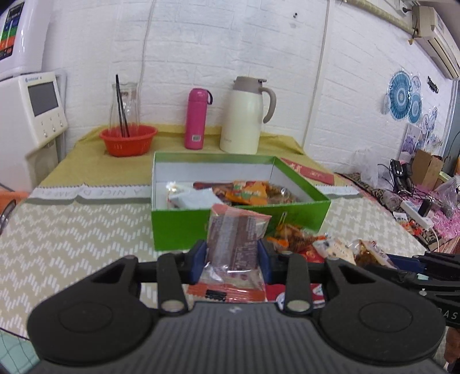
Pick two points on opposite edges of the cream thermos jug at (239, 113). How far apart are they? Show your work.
Real size ≈ 14.5 cm
Endpoints: (224, 110), (268, 121)
Size in the image = sqrt((268 - 224)^2 + (121 - 110)^2) = 45 px
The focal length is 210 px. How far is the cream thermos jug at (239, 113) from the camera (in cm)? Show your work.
Distance from the camera = focal length * real size / size in the image = 210 * 14.5 / 45 = 67.7 cm
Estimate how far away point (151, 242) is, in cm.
28.0
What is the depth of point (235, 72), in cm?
66.7
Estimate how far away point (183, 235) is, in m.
0.27
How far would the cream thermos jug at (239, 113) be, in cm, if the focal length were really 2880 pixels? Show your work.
Distance from the camera = focal length * real size / size in the image = 2880 * 14.5 / 45 = 928.0 cm
